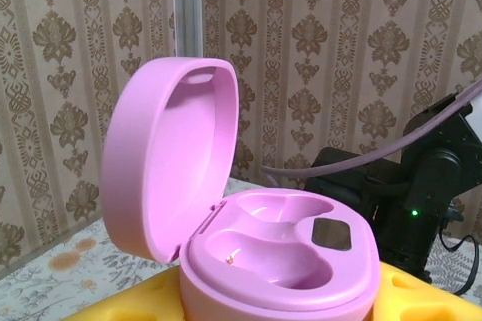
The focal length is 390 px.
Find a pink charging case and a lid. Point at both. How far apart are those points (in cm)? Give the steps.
Pink charging case: pixel (281, 265), depth ≈ 8.4 cm
Lid: pixel (170, 140), depth ≈ 9.7 cm
Offset in the image plane ≈ 3.8 cm
Depth offset = 9.7 - 8.4 = 1.3 cm
Straight-line distance = √(offset in the image plane² + depth offset²) = √(3.8² + 1.3²) = 4.0 cm
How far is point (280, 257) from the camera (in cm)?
8.5
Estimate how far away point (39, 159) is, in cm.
57.6
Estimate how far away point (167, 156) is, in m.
0.096
